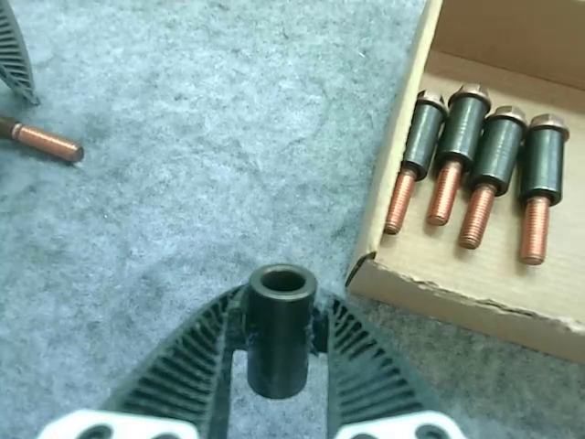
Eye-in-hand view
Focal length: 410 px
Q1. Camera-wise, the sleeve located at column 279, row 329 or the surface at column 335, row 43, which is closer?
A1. The sleeve located at column 279, row 329

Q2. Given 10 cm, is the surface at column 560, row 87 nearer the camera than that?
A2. No

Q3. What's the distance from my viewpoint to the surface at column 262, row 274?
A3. 11.7 cm

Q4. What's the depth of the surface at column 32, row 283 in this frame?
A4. 17.4 cm

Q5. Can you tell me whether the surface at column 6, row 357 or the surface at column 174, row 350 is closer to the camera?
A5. The surface at column 174, row 350

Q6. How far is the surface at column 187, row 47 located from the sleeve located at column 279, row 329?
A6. 18.1 cm

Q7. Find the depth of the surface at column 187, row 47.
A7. 22.8 cm

